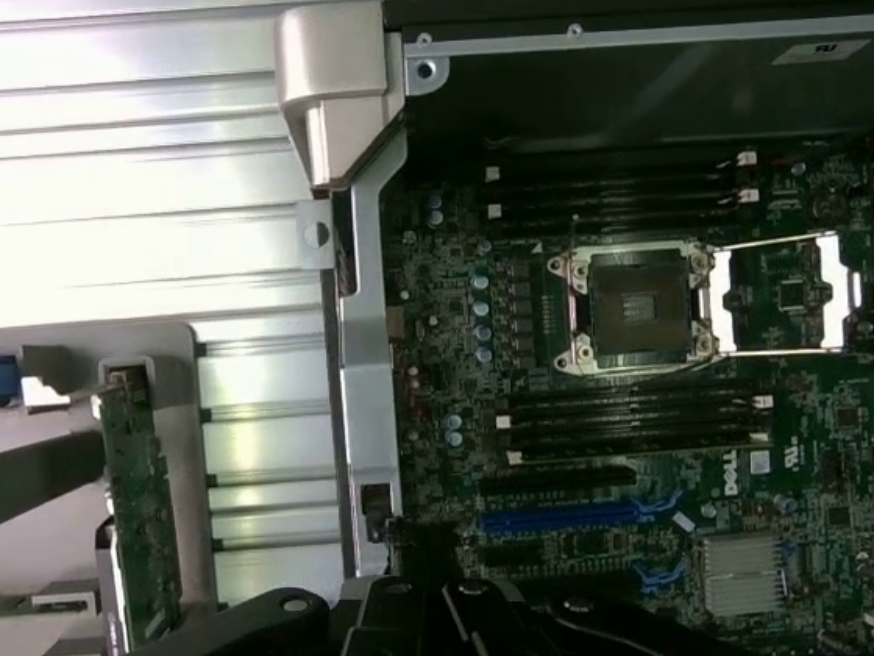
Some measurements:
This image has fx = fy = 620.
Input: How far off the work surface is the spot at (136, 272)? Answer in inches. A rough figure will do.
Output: 0
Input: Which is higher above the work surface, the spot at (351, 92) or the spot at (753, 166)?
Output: spot at (351, 92)
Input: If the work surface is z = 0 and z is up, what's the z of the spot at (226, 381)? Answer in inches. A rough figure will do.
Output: 0
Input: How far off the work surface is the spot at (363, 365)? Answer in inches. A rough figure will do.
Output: 7
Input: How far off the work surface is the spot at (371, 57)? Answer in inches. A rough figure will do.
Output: 7
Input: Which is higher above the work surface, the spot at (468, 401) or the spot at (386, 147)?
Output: spot at (386, 147)
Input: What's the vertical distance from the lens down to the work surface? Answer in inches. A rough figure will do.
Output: 14
